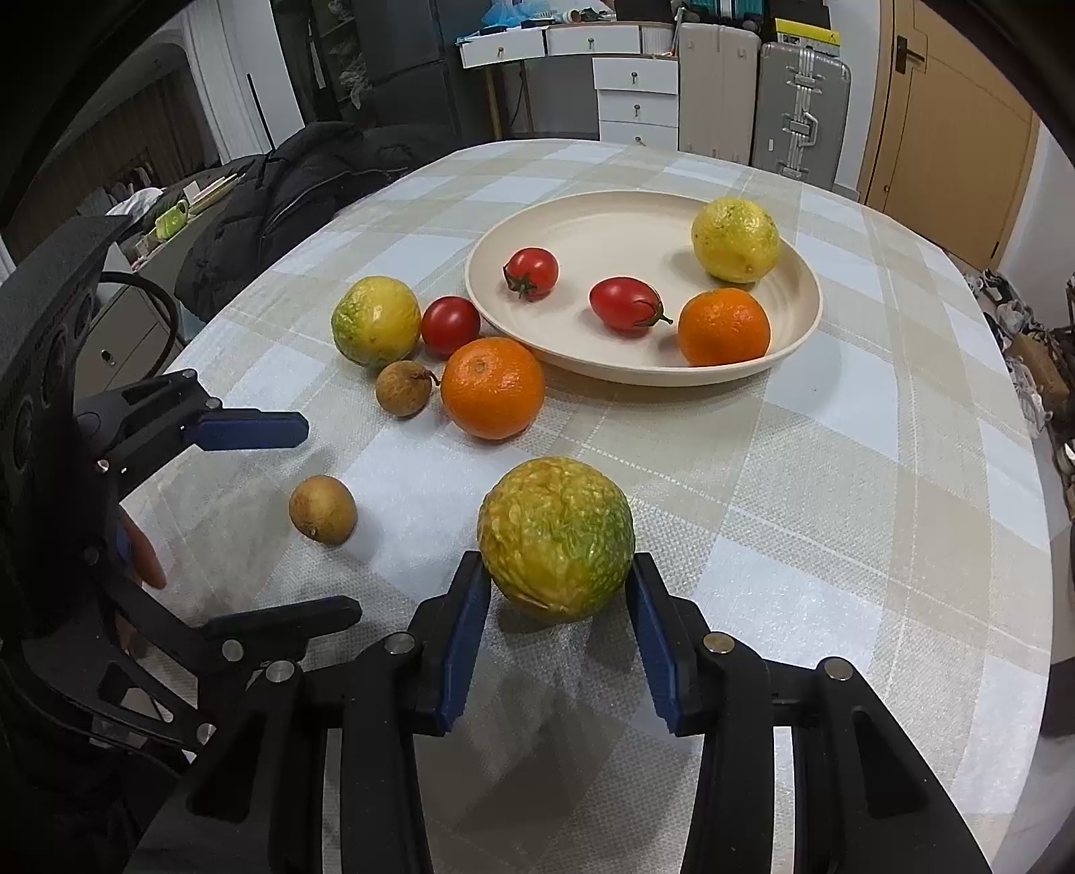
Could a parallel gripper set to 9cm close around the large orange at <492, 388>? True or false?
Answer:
true
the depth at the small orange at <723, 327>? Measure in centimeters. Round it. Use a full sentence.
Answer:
The distance between the lens and the small orange at <723, 327> is 15cm.
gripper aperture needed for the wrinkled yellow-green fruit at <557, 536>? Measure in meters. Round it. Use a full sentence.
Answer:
The breadth of the wrinkled yellow-green fruit at <557, 536> is about 0.04m.
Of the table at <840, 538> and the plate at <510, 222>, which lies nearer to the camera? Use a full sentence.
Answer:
Out of the table at <840, 538> and the plate at <510, 222>, closest to the camera is the table.
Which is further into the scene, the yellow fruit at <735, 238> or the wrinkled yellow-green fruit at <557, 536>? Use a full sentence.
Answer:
When the yellow fruit at <735, 238> and the wrinkled yellow-green fruit at <557, 536> are compared by camera distance, the farther is the yellow fruit.
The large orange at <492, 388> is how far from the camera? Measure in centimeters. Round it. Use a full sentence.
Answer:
The large orange at <492, 388> has a depth from the camera of 15cm.
